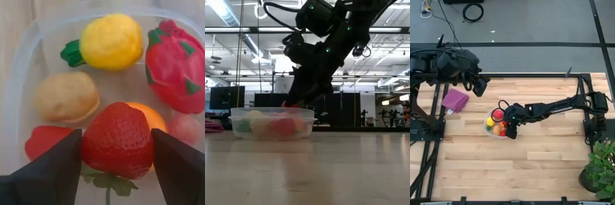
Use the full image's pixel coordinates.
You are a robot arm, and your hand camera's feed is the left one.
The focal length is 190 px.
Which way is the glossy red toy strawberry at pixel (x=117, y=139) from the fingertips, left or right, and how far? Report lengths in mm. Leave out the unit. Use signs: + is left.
+2
